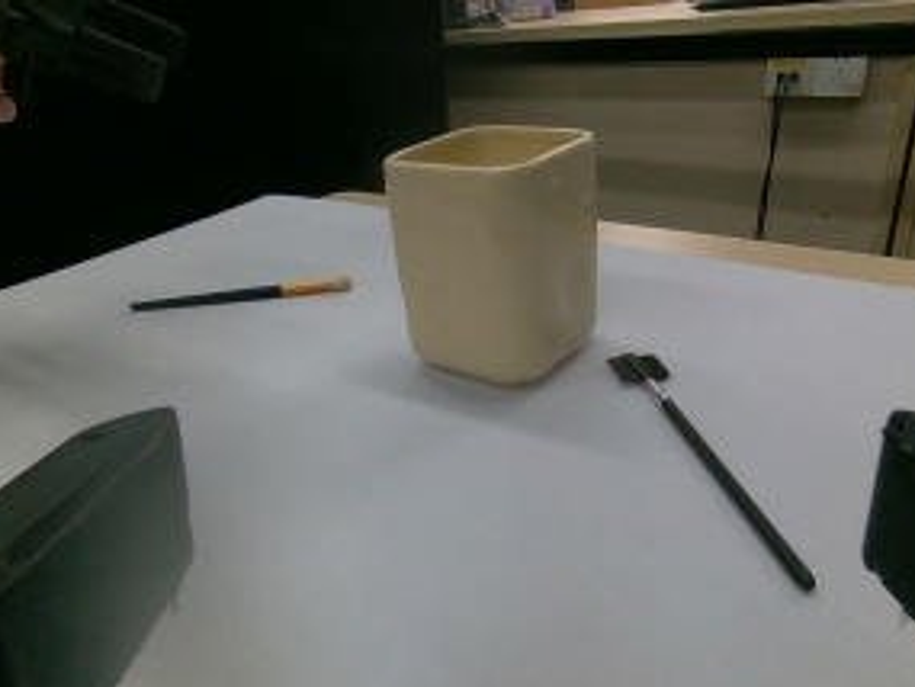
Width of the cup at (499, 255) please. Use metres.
Approx. 0.10 metres
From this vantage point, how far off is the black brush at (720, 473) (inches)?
Approx. 11 inches
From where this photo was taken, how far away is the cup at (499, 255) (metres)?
Approx. 0.31 metres
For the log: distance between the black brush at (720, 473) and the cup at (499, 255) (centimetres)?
Approx. 13 centimetres
